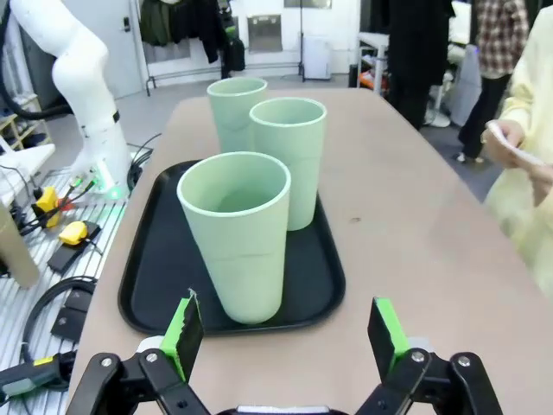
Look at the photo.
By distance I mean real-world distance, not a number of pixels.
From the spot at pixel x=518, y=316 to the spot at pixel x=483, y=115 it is 2.25 m.
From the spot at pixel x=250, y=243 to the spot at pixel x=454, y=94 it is 3.24 m.
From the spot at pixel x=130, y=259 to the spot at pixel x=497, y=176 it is 2.60 m.
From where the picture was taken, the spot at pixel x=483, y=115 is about 1.93 m away.
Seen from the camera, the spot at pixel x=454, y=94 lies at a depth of 2.63 m.
